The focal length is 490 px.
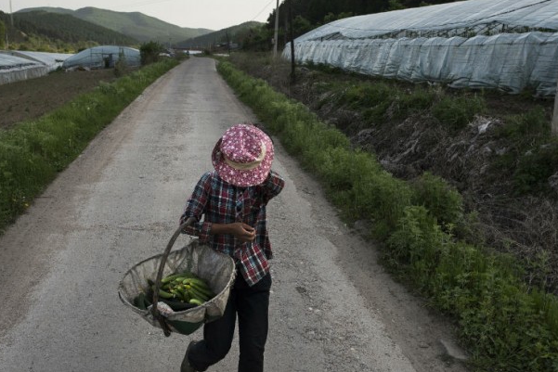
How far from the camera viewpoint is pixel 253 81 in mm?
21871

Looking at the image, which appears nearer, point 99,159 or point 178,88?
point 99,159

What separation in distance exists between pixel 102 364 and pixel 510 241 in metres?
4.09

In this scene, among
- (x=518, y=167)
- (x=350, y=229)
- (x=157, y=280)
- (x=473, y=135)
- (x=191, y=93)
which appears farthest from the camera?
(x=191, y=93)

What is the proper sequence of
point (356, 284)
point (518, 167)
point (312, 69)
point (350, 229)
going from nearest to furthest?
point (356, 284) → point (350, 229) → point (518, 167) → point (312, 69)

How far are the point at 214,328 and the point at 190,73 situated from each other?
34.4 metres

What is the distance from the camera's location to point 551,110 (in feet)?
32.7

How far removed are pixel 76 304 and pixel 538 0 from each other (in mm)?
15498

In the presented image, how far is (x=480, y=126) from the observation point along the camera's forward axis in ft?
28.3

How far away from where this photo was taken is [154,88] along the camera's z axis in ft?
76.1

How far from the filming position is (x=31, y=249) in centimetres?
505

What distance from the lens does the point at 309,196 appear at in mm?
7250

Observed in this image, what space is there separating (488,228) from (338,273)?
7.17 feet

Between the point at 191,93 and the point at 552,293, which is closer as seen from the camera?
the point at 552,293

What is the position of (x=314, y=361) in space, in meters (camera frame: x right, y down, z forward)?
(0.25, 1.23, 3.44)

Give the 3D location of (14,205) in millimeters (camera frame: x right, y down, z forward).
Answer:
(-3323, 244, 6106)

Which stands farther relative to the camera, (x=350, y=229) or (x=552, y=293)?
(x=350, y=229)

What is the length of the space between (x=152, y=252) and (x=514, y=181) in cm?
511

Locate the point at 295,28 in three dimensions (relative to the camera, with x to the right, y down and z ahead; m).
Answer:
(1.99, -18.82, 58.42)

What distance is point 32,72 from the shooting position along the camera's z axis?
40452 millimetres

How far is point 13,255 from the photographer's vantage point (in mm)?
4877

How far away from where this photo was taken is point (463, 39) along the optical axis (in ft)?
48.3

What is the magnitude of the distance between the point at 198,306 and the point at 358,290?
2387 millimetres
